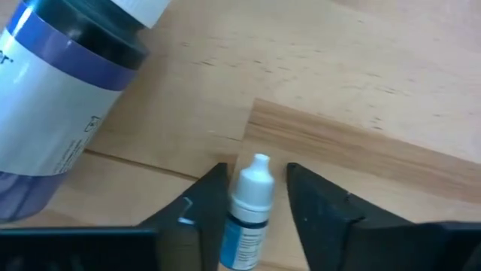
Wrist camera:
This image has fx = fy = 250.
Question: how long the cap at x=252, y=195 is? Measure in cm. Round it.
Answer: 3

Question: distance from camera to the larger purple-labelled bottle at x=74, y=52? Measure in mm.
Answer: 64

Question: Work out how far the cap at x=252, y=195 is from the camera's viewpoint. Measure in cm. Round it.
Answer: 10

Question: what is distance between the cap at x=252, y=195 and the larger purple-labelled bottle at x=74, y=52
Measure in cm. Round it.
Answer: 8

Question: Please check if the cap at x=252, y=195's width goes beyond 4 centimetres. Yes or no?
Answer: No.

